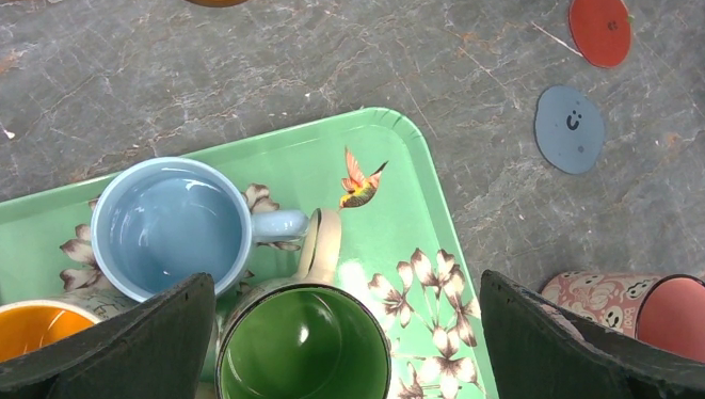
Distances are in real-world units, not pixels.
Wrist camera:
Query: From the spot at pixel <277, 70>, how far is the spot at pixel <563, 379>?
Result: About 35.3 centimeters.
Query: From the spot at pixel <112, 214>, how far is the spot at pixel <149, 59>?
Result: About 14.6 centimeters.
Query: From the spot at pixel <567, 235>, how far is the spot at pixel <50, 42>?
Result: About 47.6 centimeters.
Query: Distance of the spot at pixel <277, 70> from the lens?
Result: About 39.4 centimeters.
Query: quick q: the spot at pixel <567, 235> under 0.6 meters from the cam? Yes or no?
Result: Yes.
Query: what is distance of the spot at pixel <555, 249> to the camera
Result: About 44.4 centimeters.
